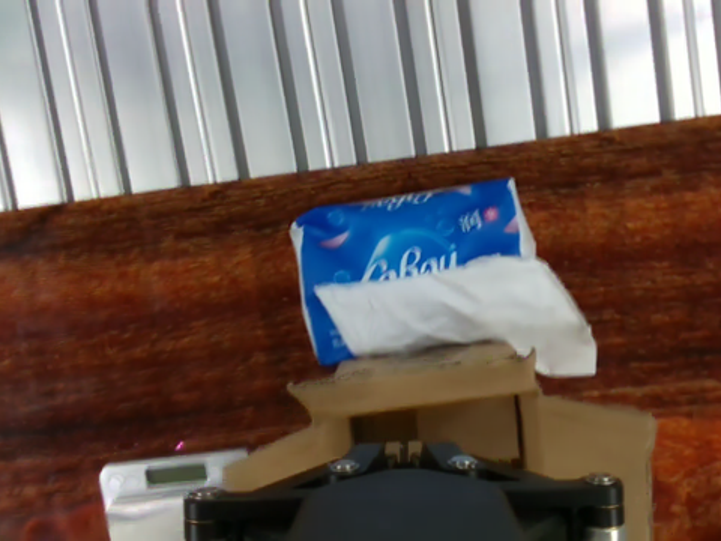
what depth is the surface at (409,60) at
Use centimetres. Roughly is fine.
Roughly 44 cm from the viewpoint.
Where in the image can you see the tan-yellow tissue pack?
I can't see the tan-yellow tissue pack here.
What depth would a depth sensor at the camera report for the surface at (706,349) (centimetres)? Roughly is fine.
About 44 cm.
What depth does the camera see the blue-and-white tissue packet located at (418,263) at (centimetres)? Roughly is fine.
Somewhere near 40 cm.
